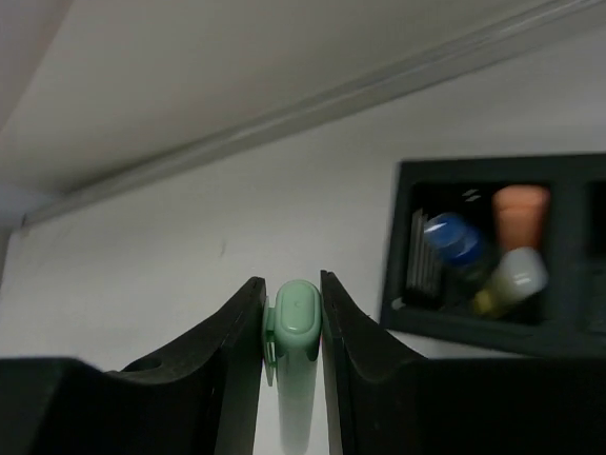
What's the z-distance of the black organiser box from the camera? 0.222 metres
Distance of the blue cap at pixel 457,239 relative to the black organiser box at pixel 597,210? 0.083 metres
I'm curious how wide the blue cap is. 0.021 metres
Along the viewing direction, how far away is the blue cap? 0.209 metres
